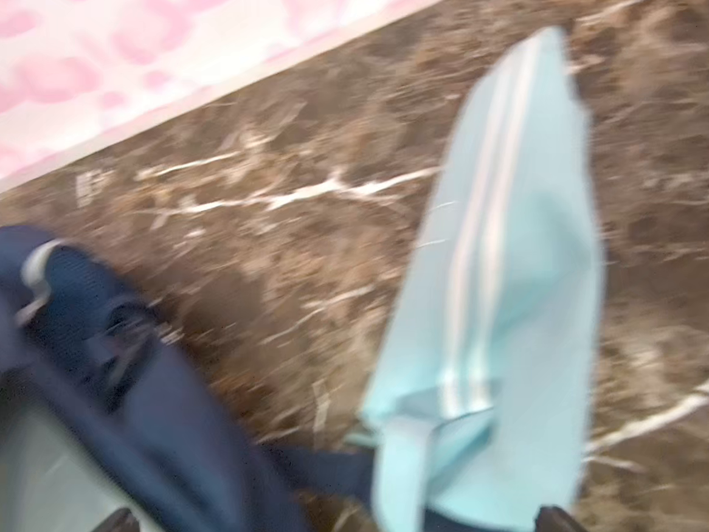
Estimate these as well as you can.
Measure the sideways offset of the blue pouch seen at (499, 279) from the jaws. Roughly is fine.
Right by 0.08 metres
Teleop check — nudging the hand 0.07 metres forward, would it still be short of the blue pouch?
Yes
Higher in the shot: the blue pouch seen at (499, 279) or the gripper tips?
The blue pouch seen at (499, 279)
